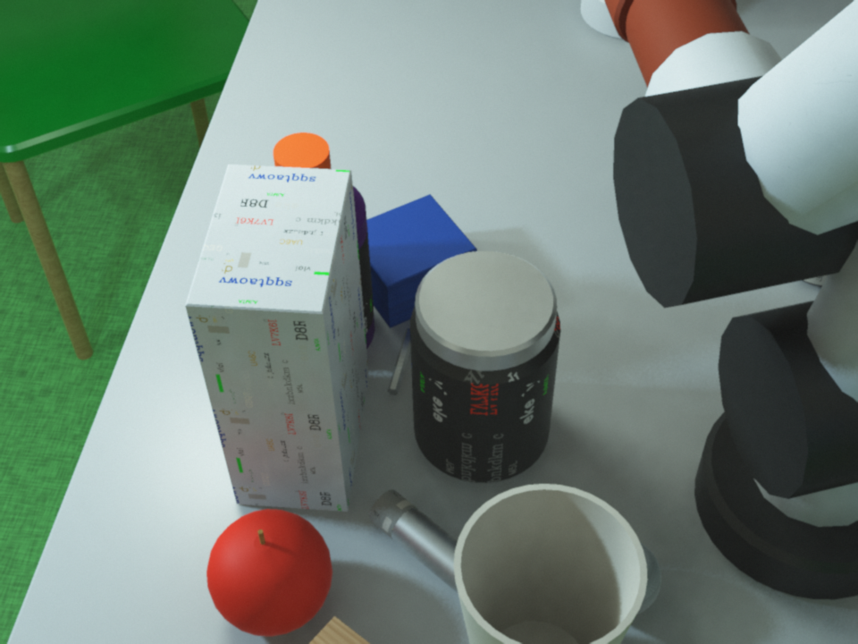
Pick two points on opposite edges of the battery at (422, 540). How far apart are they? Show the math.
Actual size ≈ 2.0 cm
Edges: (411, 554), (436, 524)
Size in pixels = √((436 − 411)² + (554 − 524)²) = 39 px
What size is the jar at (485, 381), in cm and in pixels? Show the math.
Actual size ≈ 12.9 cm
Edges: (485, 251), (485, 482)
Size in pixels = 482 − 251 = 231 px
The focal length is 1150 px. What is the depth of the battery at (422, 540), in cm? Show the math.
Depth = focal length × actual size / size in pixels = 1150 × 2.0 / 39 = 59.0 cm
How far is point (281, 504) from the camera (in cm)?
63.6
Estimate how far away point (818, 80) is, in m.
0.407
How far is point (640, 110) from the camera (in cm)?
47.4
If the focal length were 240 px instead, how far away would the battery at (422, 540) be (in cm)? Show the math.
Depth = focal length × actual size / size in pixels = 240 × 2.0 / 39 = 12.3 cm
